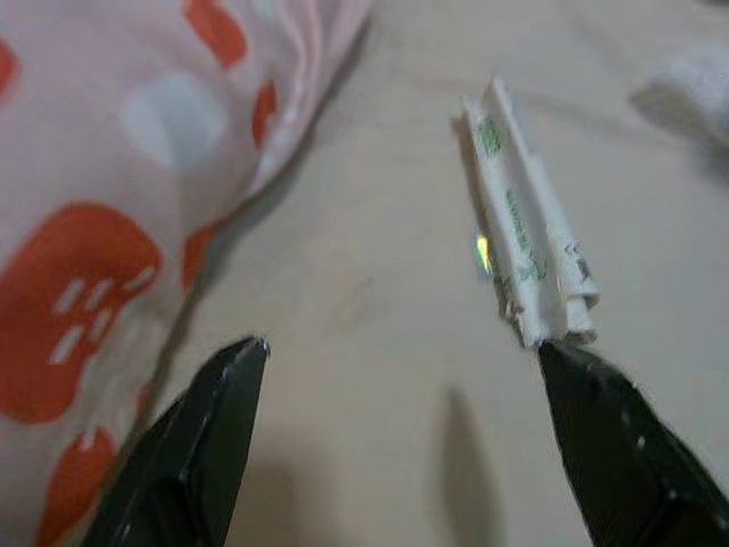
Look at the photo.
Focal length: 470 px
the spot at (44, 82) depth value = 9.6 cm
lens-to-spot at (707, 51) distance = 30.7 cm
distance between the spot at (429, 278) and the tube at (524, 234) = 4.3 cm
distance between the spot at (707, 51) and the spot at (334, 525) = 36.3 cm
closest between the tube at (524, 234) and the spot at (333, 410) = the spot at (333, 410)
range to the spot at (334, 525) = 14.1 cm
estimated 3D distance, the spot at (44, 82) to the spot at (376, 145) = 16.2 cm
